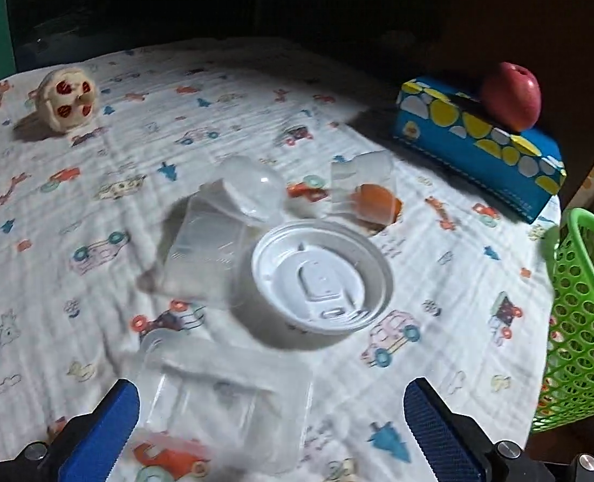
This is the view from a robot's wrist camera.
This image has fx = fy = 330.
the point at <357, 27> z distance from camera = 0.635 meters.
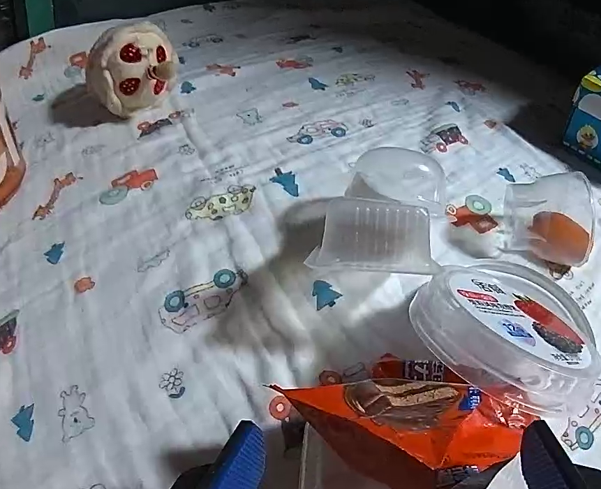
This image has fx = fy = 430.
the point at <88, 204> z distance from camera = 0.282 meters.
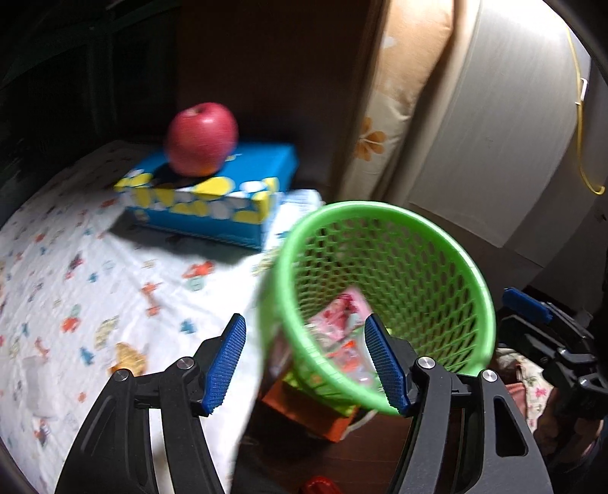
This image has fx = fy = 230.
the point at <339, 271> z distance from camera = 0.380 meters.
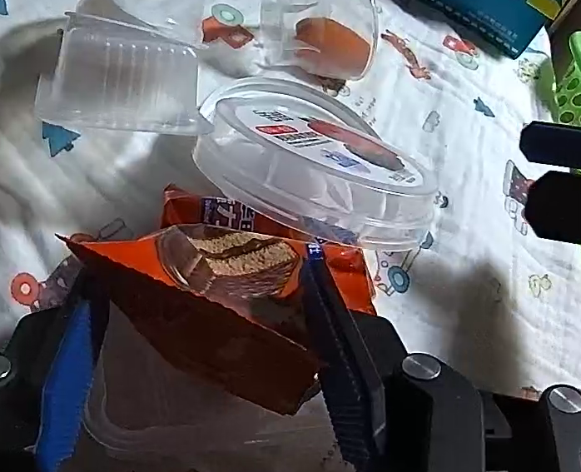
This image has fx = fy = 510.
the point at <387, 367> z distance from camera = 0.088 meters.
